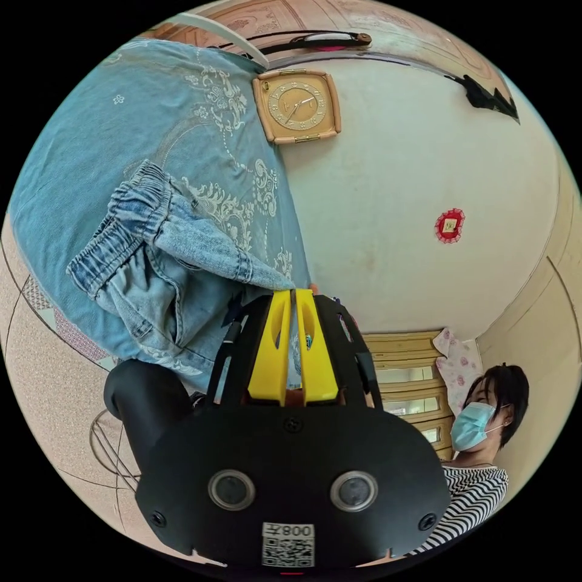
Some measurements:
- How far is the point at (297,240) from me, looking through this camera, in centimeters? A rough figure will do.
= 102
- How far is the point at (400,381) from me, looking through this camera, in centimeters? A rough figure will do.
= 160
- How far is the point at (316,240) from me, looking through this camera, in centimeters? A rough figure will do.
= 115
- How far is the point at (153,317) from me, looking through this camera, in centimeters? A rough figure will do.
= 14
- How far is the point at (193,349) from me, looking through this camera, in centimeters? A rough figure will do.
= 27
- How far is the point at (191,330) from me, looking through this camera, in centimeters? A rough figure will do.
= 22
